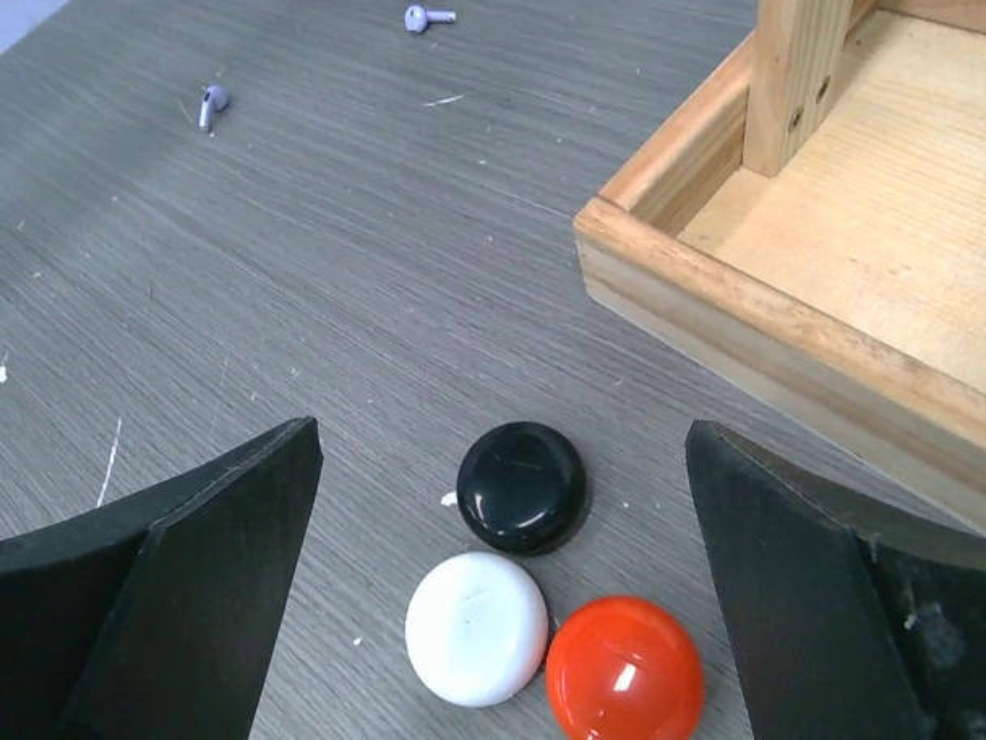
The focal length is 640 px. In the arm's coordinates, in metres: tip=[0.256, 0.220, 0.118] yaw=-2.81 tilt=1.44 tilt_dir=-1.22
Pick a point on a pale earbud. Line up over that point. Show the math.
Pale earbud: pixel (415, 18)
Going straight down, the gripper lands at: (559, 543)
Gap right in the image: about -0.074 m
Gap up in the image: about 0.334 m
Image right, in the arm's axes = (cos(yaw), sin(yaw)) = (cos(-2.81), sin(-2.81)) = (-0.946, -0.326)
Image up, in the arm's axes = (-sin(yaw), cos(yaw)) = (0.326, -0.946)
Move = gap right * image right + gap up * image up = -0.074 * (-0.946, -0.326) + 0.334 * (0.326, -0.946) = (0.179, -0.292) m
New position = tip + move = (0.256, 0.220) + (0.179, -0.292) = (0.435, -0.072) m
Distance to move = sqrt(0.179^2 + (-0.292)^2) = 0.342 m
Lined up to begin with (within 0.02 m)? 0.342 >= 0.02, so no
